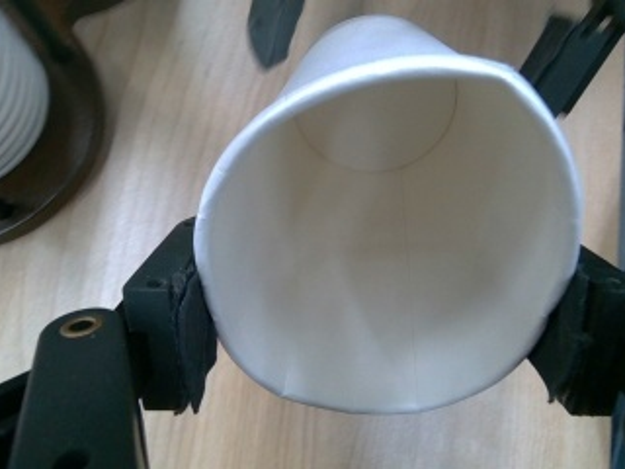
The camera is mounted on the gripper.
<question>Report the depth value at the surface at (x=549, y=368).
[A] 7.6 cm
[B] 3.7 cm</question>
<answer>[A]</answer>
<question>Depth of the surface at (x=170, y=159) from the viewer?
[A] 37.3 cm
[B] 17.5 cm
[C] 79.3 cm</question>
<answer>[B]</answer>
<question>What depth would a depth sensor at the camera report for the surface at (x=291, y=432)?
[A] 9.3 cm
[B] 5.3 cm
[C] 16.5 cm
[D] 3.0 cm</question>
<answer>[C]</answer>
<question>Along the viewing direction, how far away is the surface at (x=438, y=393)?
[A] 27.3 cm
[B] 8.7 cm
[C] 15.4 cm
[D] 48.6 cm</question>
<answer>[B]</answer>
